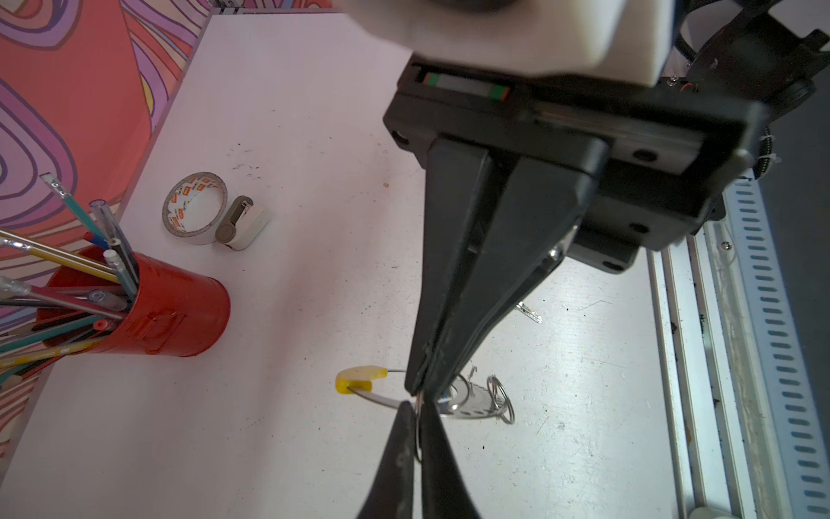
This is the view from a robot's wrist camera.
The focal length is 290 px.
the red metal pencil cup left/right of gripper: left
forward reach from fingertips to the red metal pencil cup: 171 millimeters
